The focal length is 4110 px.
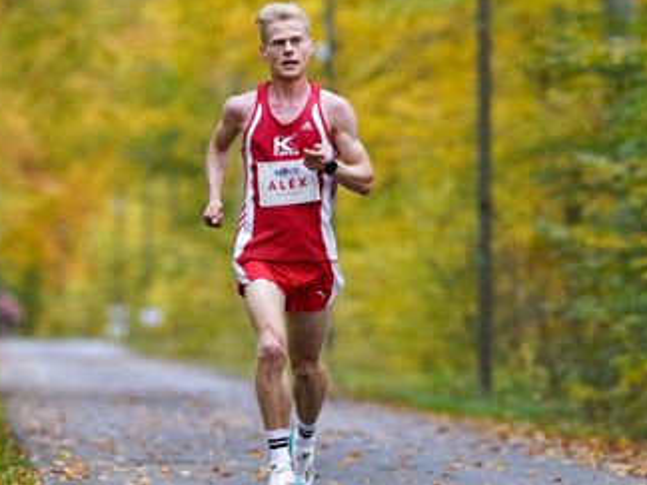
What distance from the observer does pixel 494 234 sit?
5018 cm

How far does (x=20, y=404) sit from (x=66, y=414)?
434 centimetres

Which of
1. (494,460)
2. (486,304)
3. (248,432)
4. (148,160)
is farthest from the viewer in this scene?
(148,160)

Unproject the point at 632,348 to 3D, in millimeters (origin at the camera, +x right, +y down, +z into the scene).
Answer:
(2666, 915, 35452)

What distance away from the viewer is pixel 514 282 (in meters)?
49.8

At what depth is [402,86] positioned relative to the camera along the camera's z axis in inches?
2280

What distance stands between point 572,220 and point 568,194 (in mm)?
2582

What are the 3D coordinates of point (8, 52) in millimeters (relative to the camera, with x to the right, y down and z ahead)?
(-4717, -2846, 61744)

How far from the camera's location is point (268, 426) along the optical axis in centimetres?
1881

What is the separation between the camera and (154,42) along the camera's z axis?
75390 millimetres

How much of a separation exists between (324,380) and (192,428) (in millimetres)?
14920

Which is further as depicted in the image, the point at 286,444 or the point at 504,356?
the point at 504,356

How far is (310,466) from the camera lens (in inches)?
779

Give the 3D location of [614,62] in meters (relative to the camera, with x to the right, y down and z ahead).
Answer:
(2.34, -1.45, 32.97)

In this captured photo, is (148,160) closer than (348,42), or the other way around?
(348,42)

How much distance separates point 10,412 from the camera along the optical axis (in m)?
40.0

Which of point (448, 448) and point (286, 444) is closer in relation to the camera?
point (286, 444)

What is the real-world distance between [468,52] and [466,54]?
0.13m

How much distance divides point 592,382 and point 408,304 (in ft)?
45.1

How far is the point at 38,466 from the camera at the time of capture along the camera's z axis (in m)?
25.8

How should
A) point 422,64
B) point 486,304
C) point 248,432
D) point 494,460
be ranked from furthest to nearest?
point 422,64 → point 486,304 → point 248,432 → point 494,460

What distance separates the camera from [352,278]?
59.3 meters

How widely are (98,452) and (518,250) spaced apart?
71.4ft
